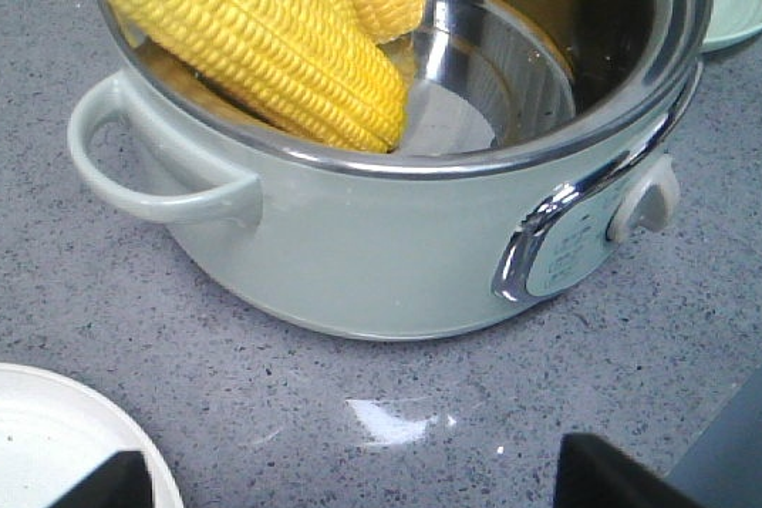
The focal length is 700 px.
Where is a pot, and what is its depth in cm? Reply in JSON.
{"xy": [530, 162], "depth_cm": 23.0}
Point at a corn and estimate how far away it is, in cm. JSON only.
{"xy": [293, 60], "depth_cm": 25.9}
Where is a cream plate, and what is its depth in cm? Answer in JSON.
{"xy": [6, 434], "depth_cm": 30.2}
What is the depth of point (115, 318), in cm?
34.5
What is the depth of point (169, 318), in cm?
34.7
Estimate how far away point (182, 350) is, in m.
0.338
